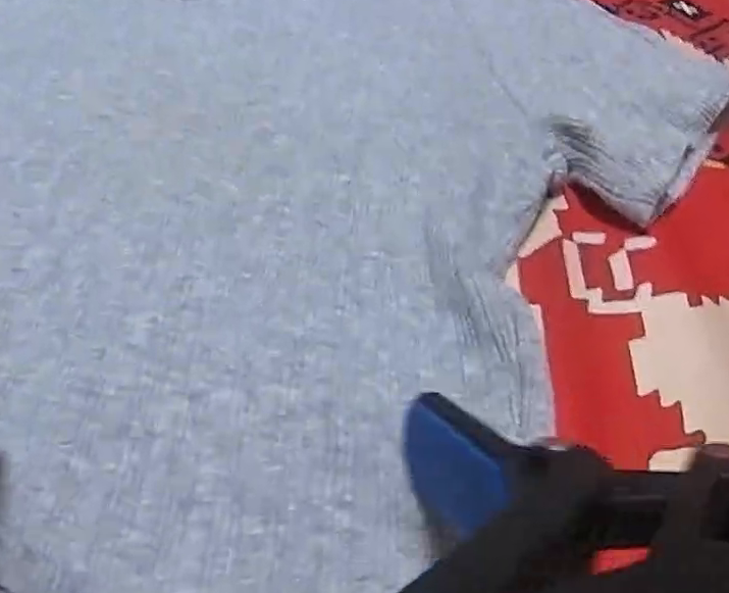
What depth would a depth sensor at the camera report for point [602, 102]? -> 0.270 metres
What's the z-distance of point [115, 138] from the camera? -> 0.236 metres
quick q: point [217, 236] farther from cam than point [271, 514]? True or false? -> true
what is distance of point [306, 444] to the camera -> 0.173 metres
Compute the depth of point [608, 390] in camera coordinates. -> 0.198 metres
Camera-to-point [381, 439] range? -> 0.176 metres
